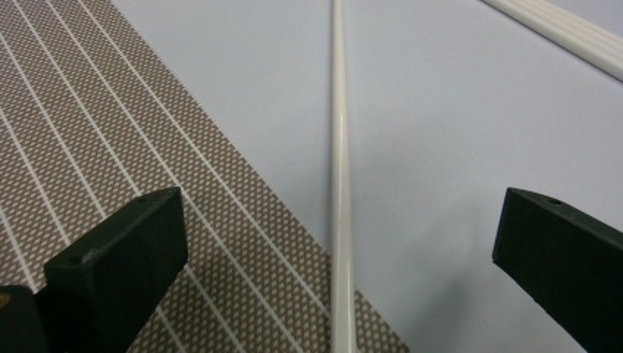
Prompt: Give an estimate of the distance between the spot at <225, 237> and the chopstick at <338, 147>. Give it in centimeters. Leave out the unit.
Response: 5.5

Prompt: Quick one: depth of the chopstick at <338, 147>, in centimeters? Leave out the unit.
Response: 12.8

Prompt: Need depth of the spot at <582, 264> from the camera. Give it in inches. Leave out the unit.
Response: 2.5

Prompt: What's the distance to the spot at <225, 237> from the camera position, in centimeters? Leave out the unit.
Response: 10.7

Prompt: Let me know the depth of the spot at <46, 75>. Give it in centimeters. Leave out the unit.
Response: 13.8

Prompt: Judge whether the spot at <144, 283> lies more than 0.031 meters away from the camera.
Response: yep

